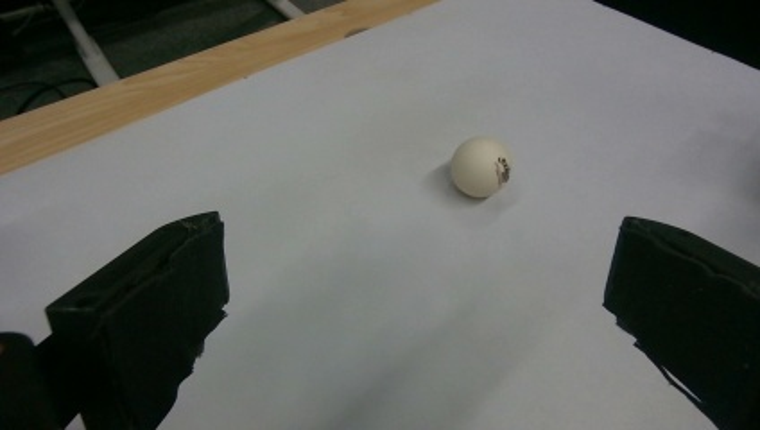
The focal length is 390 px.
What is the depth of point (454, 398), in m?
0.193
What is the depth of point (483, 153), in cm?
24.6
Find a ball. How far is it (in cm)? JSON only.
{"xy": [481, 167], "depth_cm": 24.6}
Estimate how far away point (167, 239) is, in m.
0.073
